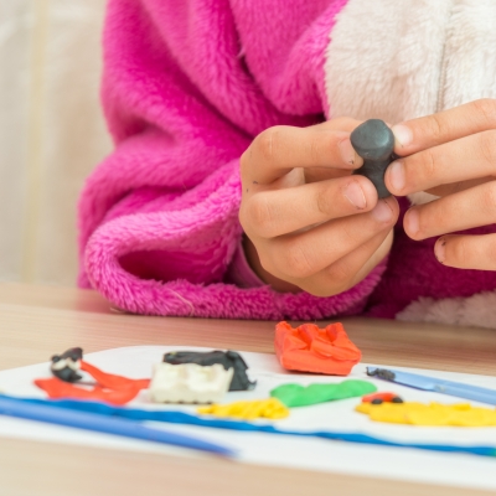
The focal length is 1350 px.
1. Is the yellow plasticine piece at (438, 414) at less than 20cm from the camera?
No
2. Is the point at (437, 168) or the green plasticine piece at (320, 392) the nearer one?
The green plasticine piece at (320, 392)
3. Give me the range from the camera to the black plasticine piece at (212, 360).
44.7cm
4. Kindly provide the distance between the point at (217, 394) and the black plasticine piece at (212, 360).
2.8cm
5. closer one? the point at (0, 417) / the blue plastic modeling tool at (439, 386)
The point at (0, 417)
